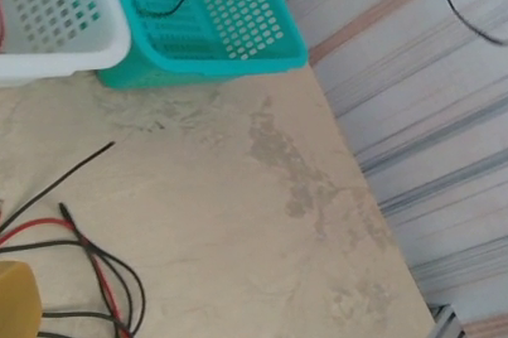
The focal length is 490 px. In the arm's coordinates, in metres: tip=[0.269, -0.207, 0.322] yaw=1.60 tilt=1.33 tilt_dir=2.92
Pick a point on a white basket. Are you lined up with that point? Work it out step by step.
White basket: at (66, 22)
Where the gripper would land if it went straight down: below the image
Error right in the image ≈ -0.013 m
Error up in the image ≈ 0.288 m
Image right, in the arm's axes = (cos(yaw), sin(yaw)) = (cos(1.60), sin(1.60)) = (-0.029, 1.000)
Image up, in the arm's axes = (-sin(yaw), cos(yaw)) = (-1.000, -0.029)
Move = error right × image right + error up × image up = -0.013 × (-0.029, 1.000) + 0.288 × (-1.000, -0.029) = (-0.288, -0.021) m
New position = tip + move = (0.269, -0.207) + (-0.288, -0.021) = (-0.019, -0.228) m
Length of the move = √((-0.288)² + (-0.021)²) = 0.289 m
Lined up (within 0.02 m)? 0.289 ≥ 0.02, so no
